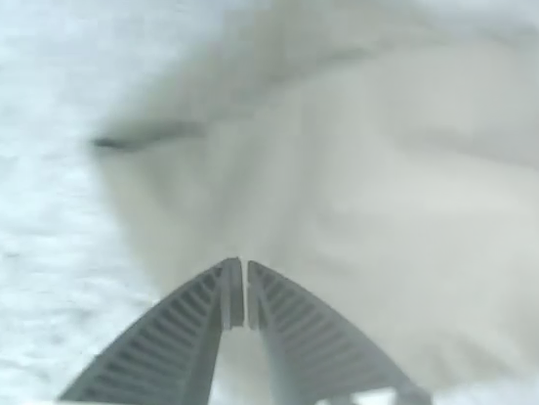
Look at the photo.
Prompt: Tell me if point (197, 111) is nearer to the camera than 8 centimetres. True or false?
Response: False.

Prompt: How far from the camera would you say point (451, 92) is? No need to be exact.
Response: 17 centimetres.

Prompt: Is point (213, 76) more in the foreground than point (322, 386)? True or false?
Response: False.

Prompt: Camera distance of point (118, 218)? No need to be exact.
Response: That's 19 centimetres.

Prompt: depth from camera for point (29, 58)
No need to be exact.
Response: About 16 centimetres from the camera.

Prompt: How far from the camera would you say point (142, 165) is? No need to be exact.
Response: It's about 18 centimetres away.

